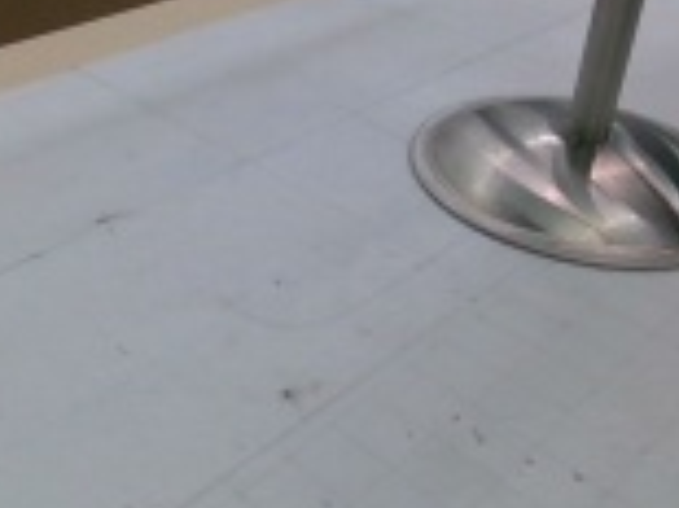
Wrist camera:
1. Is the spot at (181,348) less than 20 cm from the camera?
no
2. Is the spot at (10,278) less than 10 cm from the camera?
no
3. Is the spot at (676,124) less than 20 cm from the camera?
no
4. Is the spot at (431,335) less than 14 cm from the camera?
no
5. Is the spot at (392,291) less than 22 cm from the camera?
no
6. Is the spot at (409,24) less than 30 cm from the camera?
no
